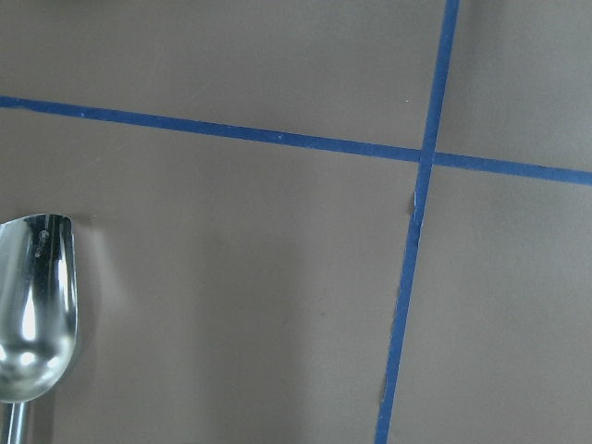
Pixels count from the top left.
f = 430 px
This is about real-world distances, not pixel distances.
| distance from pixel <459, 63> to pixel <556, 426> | 30.4 cm |
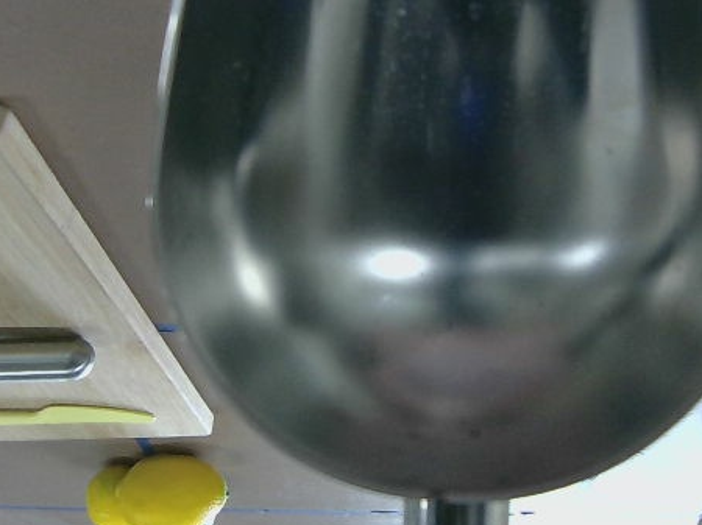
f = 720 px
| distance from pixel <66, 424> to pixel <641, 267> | 53.0 cm |
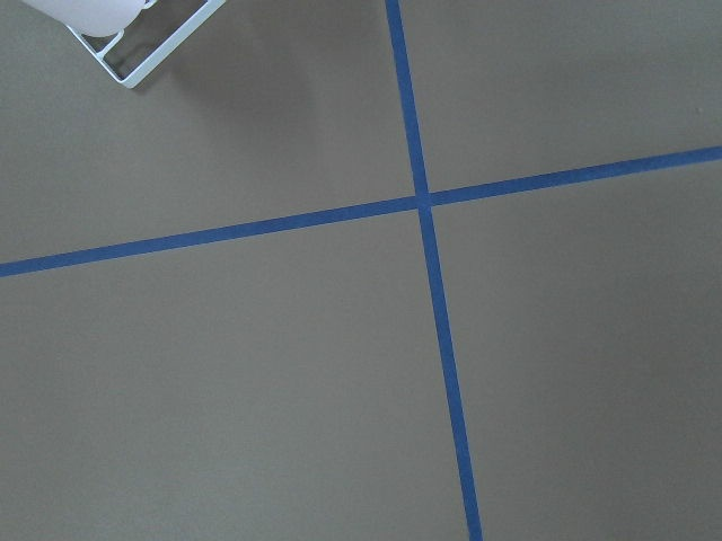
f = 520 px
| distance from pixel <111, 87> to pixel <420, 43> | 23.5 cm |
